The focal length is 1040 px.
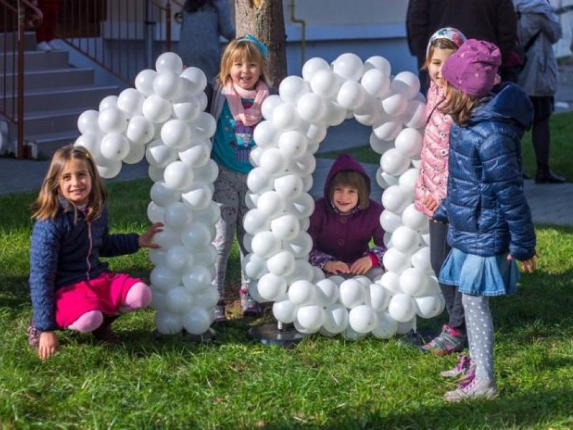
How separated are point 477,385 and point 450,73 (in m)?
1.42

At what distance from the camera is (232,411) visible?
4.47m

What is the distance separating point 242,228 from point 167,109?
38.2 inches

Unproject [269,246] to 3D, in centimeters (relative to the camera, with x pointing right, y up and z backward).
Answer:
(-9, -16, -540)

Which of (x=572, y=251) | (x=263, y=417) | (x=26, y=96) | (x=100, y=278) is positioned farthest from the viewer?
(x=26, y=96)

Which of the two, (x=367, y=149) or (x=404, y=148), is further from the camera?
(x=367, y=149)

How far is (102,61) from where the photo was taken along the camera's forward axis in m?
13.8

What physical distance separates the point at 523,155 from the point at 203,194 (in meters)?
7.65

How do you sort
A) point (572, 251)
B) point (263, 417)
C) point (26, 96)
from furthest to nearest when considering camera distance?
1. point (26, 96)
2. point (572, 251)
3. point (263, 417)

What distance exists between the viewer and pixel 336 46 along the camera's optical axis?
16264 millimetres

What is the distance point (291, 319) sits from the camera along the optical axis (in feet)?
18.0

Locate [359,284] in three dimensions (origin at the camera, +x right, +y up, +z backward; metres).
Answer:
(0.39, -0.37, -5.52)

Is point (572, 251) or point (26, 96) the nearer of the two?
point (572, 251)

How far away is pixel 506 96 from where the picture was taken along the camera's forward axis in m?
4.66

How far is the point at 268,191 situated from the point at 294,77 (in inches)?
23.8

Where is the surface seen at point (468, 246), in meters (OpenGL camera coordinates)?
(0.82, -0.15, -4.74)

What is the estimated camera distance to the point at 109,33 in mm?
14145

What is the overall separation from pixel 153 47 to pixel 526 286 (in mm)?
8456

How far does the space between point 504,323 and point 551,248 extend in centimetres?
196

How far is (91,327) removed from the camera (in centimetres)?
503

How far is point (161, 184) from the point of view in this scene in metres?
5.40

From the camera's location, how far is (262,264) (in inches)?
215
